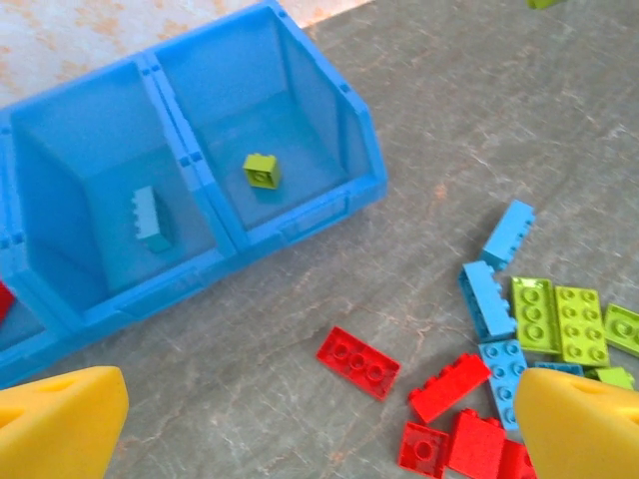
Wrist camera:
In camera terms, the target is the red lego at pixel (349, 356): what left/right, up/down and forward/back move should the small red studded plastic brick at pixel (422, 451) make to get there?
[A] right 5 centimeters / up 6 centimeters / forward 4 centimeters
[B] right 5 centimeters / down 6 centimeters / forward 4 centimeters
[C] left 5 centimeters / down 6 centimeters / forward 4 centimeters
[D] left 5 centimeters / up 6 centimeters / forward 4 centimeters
[D]
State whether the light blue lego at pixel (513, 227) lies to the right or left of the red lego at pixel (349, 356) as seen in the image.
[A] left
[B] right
[B]
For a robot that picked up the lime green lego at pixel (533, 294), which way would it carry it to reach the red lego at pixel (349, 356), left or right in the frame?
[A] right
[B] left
[B]
